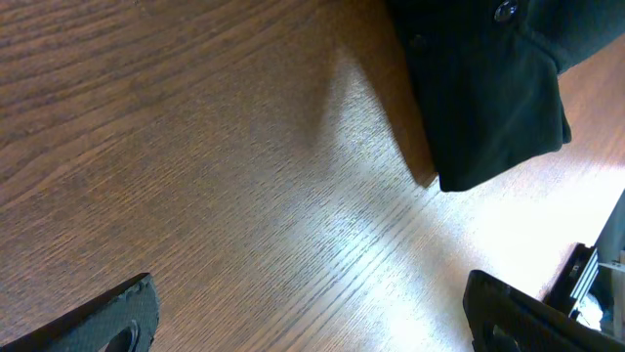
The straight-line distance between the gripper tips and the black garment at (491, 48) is 0.184m.
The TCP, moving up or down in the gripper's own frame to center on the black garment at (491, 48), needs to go 0.058m up.
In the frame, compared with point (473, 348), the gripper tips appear higher.
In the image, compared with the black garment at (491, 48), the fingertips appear lower.
